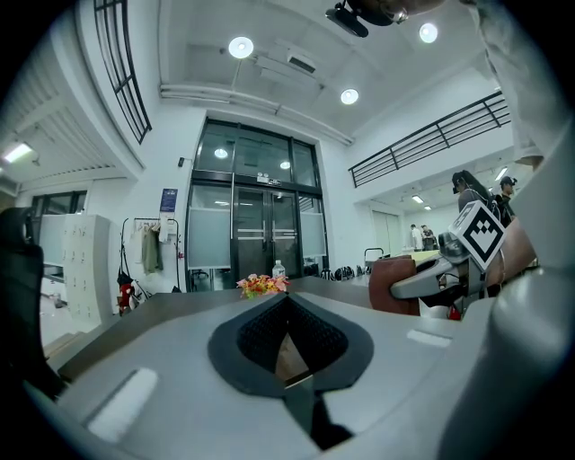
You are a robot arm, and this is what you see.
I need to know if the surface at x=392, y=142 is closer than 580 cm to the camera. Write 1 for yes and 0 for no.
1
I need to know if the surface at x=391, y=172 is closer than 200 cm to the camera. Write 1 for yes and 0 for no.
0
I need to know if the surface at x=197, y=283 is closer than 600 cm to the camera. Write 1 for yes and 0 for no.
1
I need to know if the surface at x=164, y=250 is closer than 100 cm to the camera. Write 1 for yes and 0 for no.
0
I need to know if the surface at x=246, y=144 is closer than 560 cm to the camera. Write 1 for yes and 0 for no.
1
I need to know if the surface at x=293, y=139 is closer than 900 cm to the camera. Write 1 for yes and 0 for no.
1
